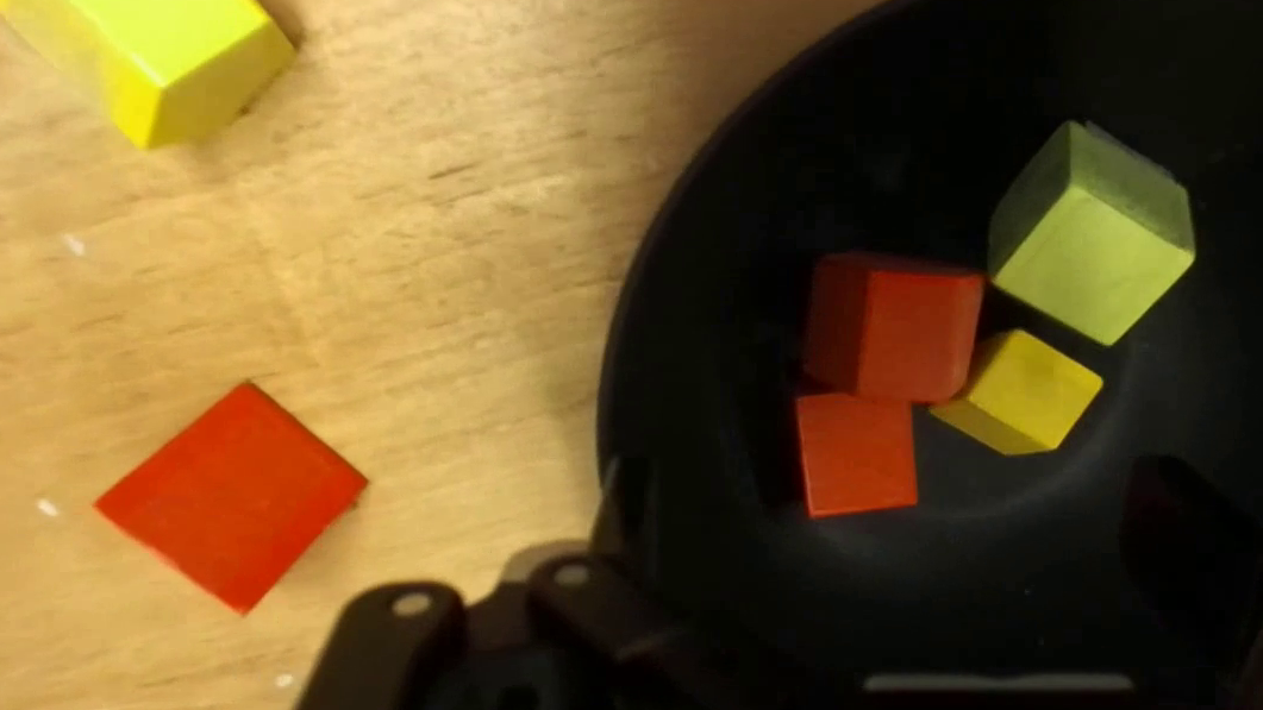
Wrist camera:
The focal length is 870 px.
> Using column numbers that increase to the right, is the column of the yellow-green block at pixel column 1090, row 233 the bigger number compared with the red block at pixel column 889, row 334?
yes
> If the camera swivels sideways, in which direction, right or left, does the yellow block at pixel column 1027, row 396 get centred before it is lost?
right
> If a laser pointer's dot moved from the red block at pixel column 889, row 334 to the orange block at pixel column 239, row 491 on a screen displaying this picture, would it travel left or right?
left
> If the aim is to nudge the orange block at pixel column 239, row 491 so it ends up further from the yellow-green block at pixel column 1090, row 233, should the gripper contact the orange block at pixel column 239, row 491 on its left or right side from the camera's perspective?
right
